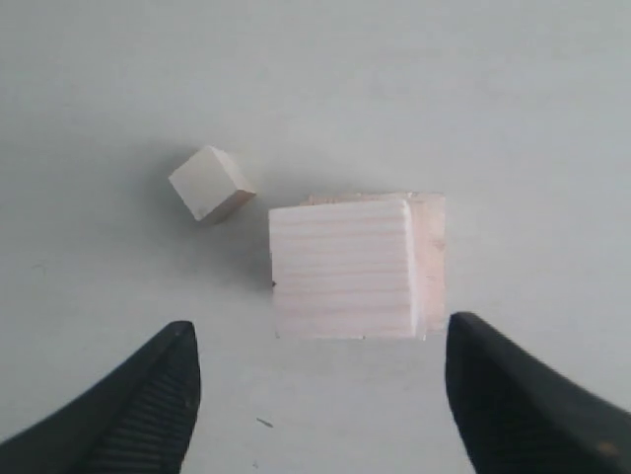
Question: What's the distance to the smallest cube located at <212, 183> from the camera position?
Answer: approx. 35.0 cm

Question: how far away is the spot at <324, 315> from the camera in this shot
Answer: approx. 18.1 cm

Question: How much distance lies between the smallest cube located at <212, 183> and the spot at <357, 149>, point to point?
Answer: approx. 11.0 cm

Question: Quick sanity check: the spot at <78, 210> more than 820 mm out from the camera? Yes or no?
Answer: no

